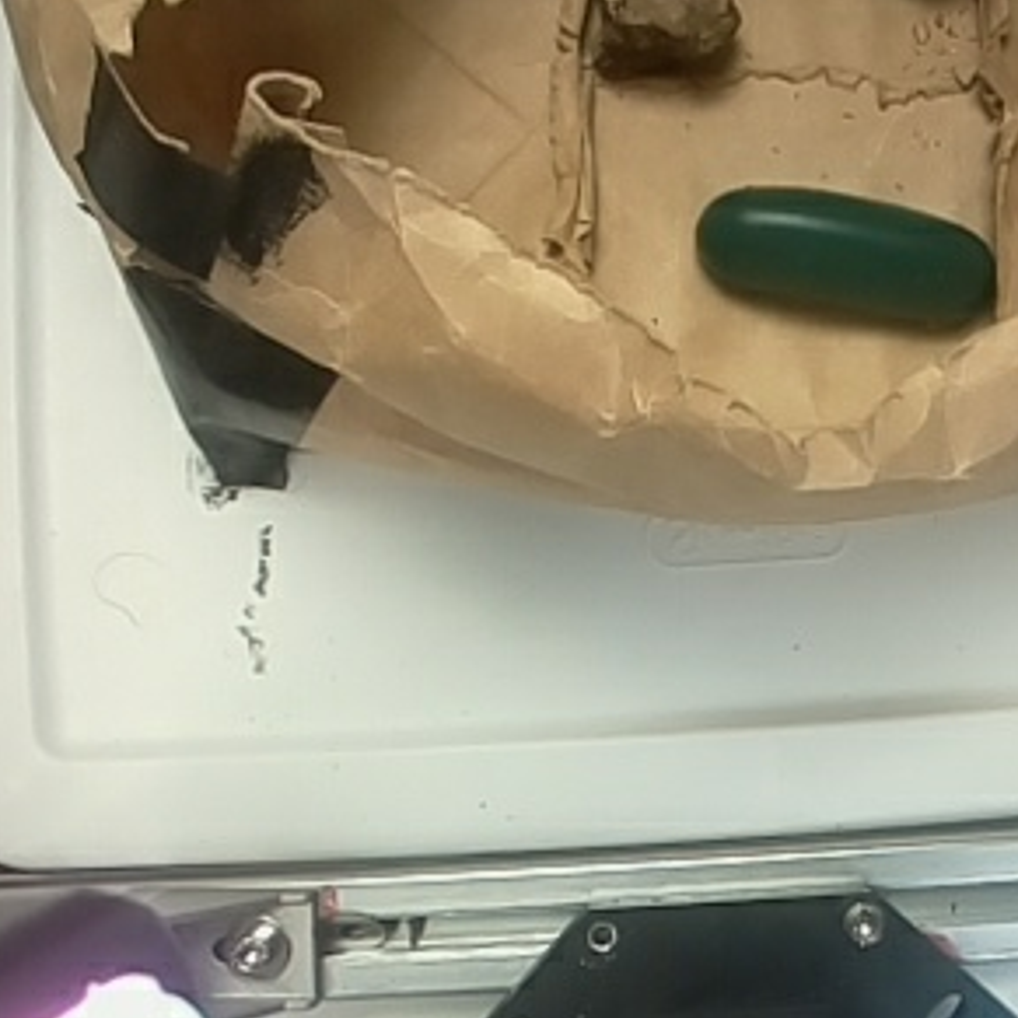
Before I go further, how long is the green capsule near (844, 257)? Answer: 7.3 cm
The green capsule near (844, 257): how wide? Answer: 3.0 cm
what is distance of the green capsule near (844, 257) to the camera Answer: 27.3 cm
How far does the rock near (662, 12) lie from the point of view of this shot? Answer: 28.1 cm
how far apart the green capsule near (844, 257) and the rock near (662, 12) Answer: 7.7 cm
